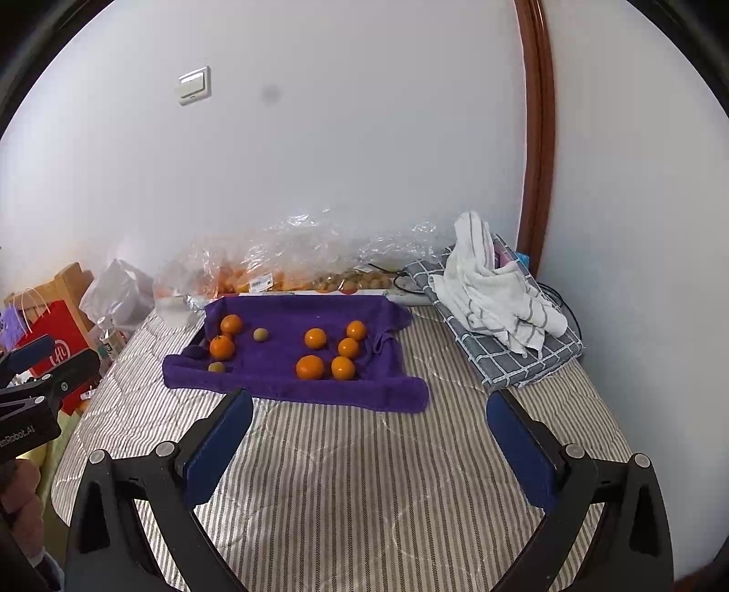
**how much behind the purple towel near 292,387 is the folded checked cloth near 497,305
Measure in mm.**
53

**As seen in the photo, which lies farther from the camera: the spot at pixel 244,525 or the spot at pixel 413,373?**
spot at pixel 413,373

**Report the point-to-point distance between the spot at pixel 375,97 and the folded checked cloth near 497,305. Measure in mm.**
477

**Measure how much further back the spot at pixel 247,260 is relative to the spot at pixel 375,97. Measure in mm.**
109

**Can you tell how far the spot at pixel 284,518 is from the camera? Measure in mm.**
220

